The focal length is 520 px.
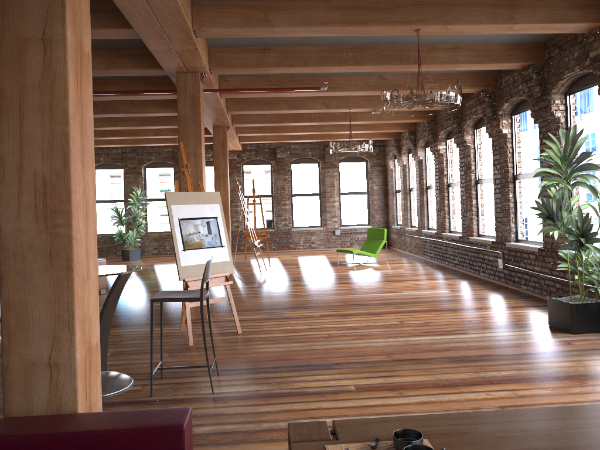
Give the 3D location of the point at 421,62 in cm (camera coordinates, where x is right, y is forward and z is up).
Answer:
(156, 667, 178)

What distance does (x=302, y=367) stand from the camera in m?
4.41

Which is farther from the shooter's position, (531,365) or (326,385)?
(531,365)

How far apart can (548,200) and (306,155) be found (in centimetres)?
1072

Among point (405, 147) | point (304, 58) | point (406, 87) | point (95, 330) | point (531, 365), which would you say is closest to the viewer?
point (95, 330)

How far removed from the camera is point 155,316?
6.72 metres

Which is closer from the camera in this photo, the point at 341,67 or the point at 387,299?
the point at 341,67

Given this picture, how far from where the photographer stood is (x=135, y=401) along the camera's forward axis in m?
3.75

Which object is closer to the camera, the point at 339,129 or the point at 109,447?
the point at 109,447

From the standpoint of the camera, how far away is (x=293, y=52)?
6.56 meters

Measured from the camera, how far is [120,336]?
5734mm

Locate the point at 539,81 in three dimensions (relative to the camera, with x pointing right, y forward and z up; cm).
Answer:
(313, 678, 156)

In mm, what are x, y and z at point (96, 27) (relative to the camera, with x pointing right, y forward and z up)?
(-1948, 4965, 1662)

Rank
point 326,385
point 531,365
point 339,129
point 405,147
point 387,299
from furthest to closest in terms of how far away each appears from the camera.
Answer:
1. point 405,147
2. point 339,129
3. point 387,299
4. point 531,365
5. point 326,385

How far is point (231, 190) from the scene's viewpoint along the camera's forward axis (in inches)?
617

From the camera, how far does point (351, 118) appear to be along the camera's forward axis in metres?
11.0

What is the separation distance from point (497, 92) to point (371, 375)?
5.66 m

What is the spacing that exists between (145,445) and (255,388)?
85.0 inches

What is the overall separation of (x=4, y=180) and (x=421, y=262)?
34.4 feet

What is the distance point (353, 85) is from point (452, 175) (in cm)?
386

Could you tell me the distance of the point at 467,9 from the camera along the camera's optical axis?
5.20 m

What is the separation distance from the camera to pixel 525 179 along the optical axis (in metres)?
7.75

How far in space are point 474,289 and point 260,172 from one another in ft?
30.1
